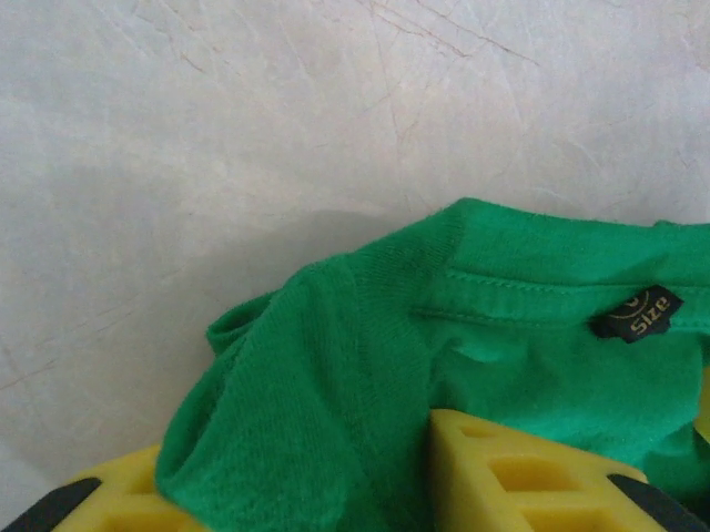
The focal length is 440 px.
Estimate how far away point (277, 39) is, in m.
0.09
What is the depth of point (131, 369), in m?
0.08
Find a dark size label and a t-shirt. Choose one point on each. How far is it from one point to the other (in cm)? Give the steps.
Dark size label: at (641, 316), depth ≈ 11.9 cm
T-shirt: at (462, 313), depth ≈ 9.9 cm
Offset in the image plane ≈ 5.5 cm
Depth offset = 11.9 - 9.9 = 2.0 cm
Distance = sqrt(offset in the image plane^2 + depth offset^2) = sqrt(5.5^2 + 2.0^2) = 5.9 cm
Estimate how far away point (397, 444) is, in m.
0.07
